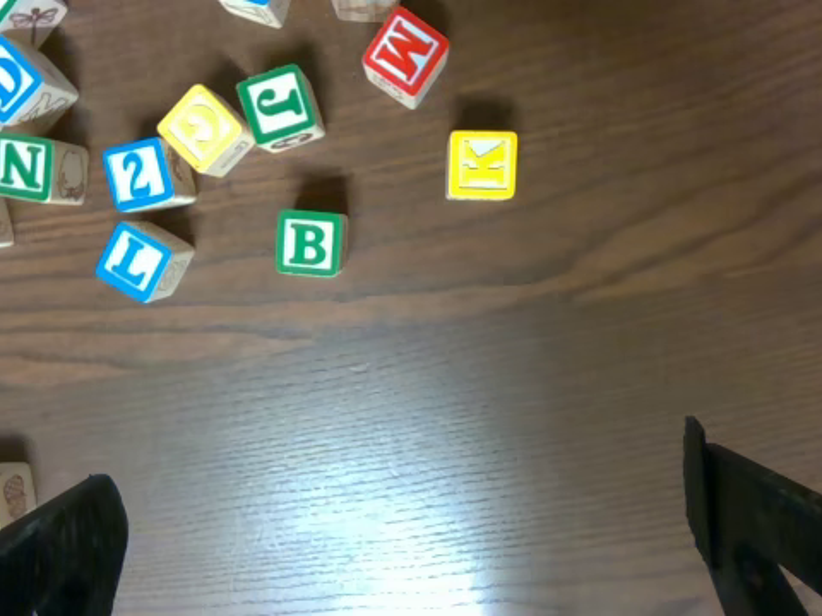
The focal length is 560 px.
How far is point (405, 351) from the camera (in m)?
0.301
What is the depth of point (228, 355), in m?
0.305
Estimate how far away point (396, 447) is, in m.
0.309
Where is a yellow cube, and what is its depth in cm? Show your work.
Pixel: (206, 130)
Endpoints: (183, 157), (230, 110)
Span in pixels = sqrt((230 - 183)**2 + (157 - 110)**2) = 66 px
True span ~ 3.1 cm
Distance = focal length * true span / span in pixels = 560 * 3.1 / 66 = 26.3 cm
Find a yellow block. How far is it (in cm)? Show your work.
Pixel: (483, 151)
Endpoints: (449, 165), (516, 165)
Span in pixels = 516 - 449 = 67 px
True span ~ 3.1 cm
Distance = focal length * true span / span in pixels = 560 * 3.1 / 67 = 25.9 cm
